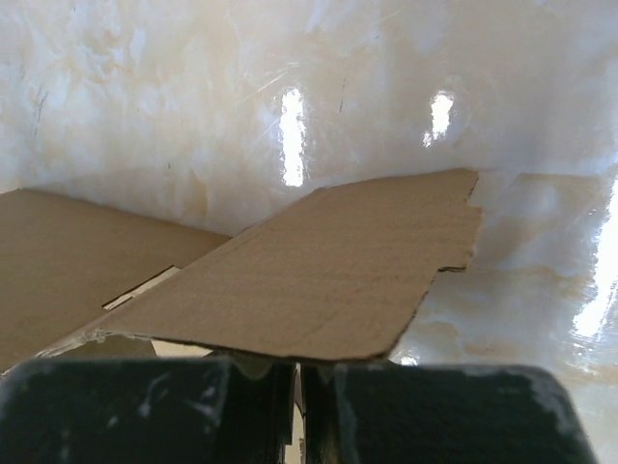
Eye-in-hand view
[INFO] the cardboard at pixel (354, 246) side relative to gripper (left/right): right
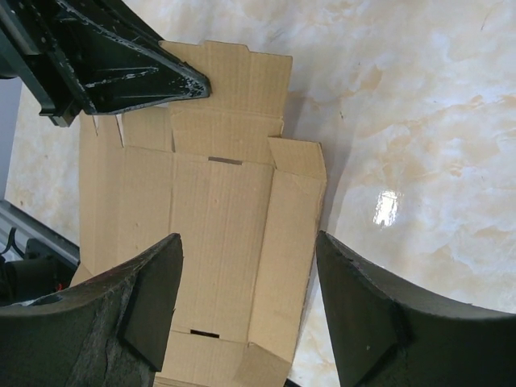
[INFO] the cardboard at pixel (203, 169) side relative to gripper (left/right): left
